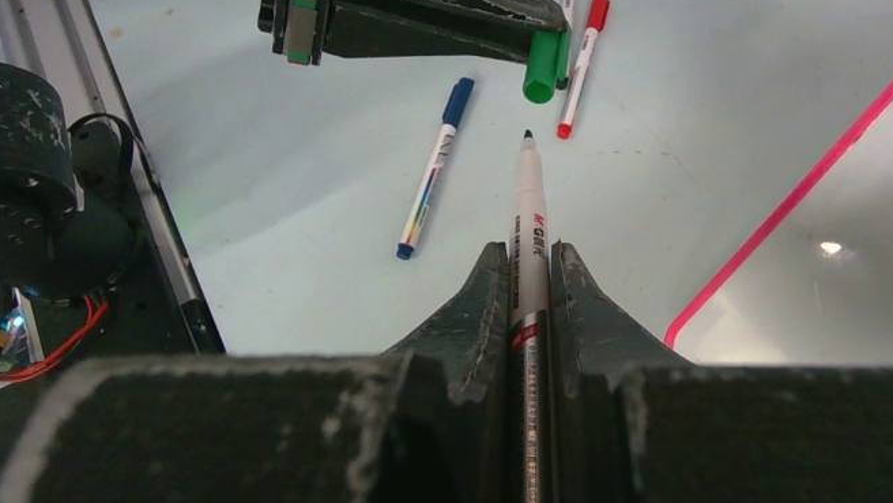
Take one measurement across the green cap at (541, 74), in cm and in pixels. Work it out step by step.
Real size ≈ 2.7 cm
Endpoints: (537, 103), (548, 31)
Apparent size = √((548 − 537)² + (103 − 31)²) = 73 px
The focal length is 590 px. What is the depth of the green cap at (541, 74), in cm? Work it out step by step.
Distance from the camera = focal length × real size / apparent size = 590 × 2.7 / 73 = 21.8 cm
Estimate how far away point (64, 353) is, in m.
0.33
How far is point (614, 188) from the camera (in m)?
0.40
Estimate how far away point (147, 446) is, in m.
0.03
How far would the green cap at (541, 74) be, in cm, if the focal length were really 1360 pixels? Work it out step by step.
Distance from the camera = focal length × real size / apparent size = 1360 × 2.7 / 73 = 50.3 cm
